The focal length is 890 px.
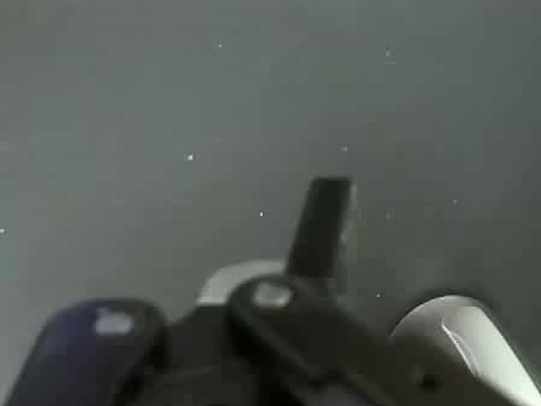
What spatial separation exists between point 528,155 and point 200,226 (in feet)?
0.760

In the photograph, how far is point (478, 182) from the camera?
0.614m

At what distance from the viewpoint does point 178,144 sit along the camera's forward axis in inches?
23.12

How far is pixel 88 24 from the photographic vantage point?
0.563 m

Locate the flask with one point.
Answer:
(484, 349)

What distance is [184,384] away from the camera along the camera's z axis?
11.6 centimetres

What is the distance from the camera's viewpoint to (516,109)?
1.978ft

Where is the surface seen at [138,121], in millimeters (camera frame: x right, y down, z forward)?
(-81, -52, 581)

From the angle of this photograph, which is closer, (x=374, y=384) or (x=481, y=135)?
(x=374, y=384)

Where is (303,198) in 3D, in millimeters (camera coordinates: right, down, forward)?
(23, -3, 605)

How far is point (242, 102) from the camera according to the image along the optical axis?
0.584 m

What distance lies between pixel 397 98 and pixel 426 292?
0.142 m

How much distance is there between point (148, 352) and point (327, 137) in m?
0.492

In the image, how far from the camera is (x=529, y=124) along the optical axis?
1.989 ft

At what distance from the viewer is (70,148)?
581mm

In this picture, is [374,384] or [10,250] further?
[10,250]

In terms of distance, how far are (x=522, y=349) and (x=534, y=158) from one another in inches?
5.75

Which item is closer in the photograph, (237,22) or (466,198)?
(237,22)
